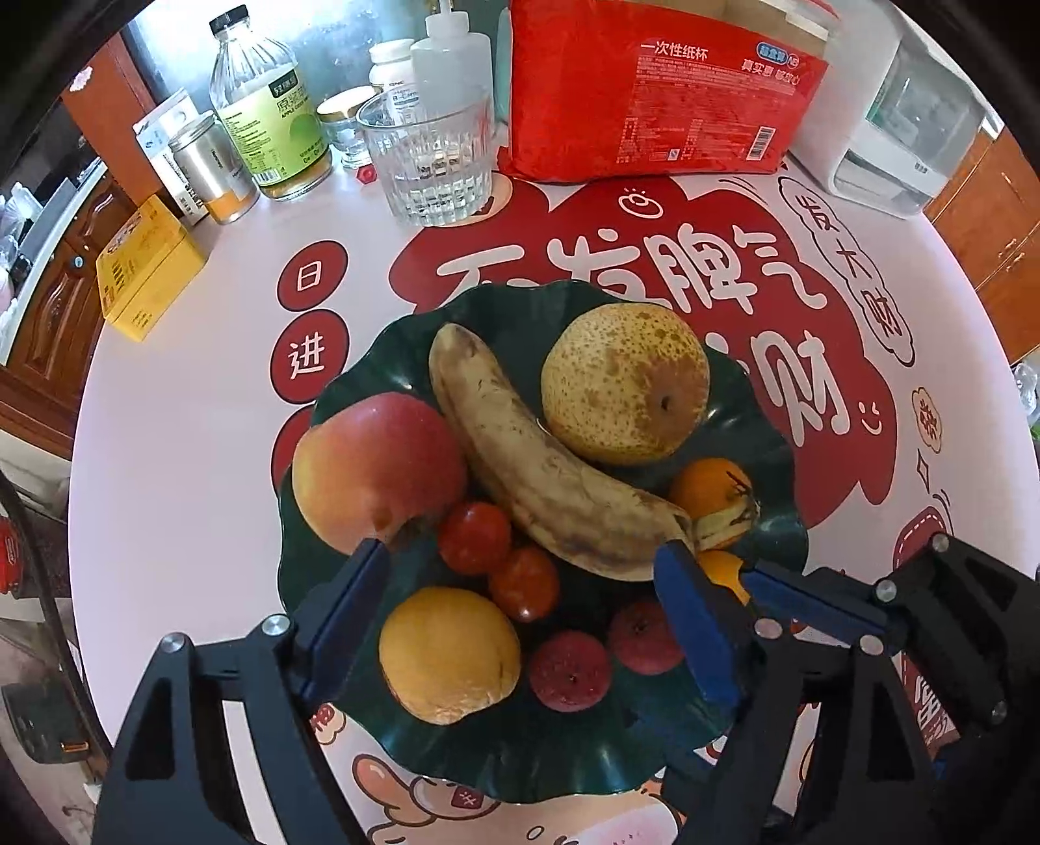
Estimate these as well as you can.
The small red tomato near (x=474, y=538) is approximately 2.7 centimeters in width.
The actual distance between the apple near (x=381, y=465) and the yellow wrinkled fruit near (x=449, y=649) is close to 6.5 centimeters.
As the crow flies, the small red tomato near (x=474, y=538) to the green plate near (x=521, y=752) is 9.9 centimeters.
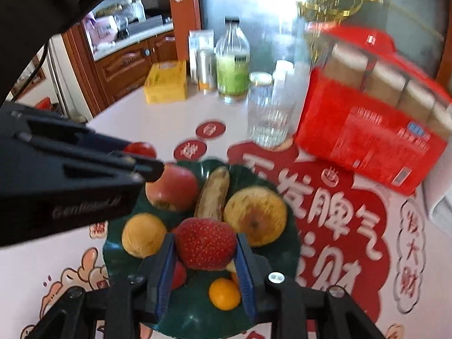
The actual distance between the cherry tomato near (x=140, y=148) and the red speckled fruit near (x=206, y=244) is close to 10.0 centimeters.
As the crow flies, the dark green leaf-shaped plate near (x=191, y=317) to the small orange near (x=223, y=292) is 4.7 centimeters.
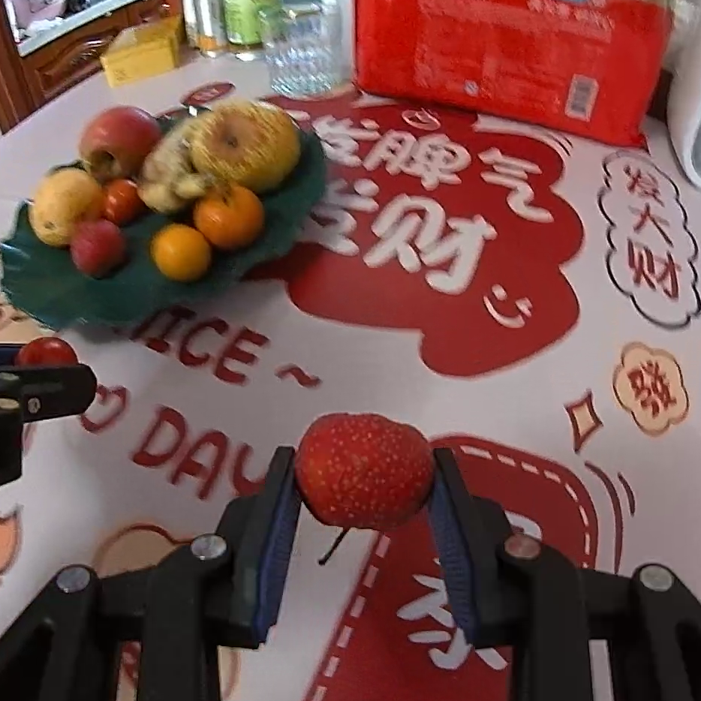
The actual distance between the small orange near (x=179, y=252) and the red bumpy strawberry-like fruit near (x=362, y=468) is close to 18.0 centimeters.
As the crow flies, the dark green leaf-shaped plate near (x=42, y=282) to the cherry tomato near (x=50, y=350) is 13.4 centimeters.
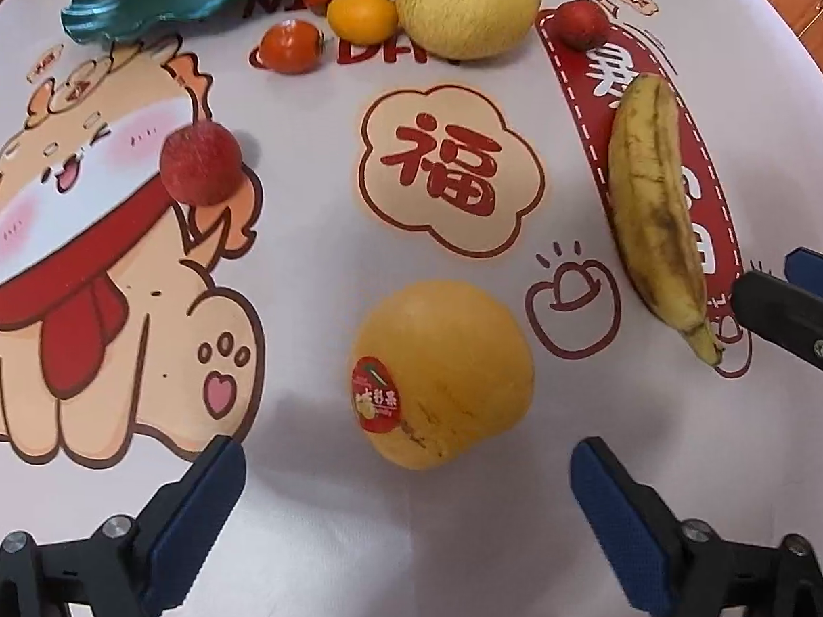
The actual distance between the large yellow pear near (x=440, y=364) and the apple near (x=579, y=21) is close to 20.6 centimeters.
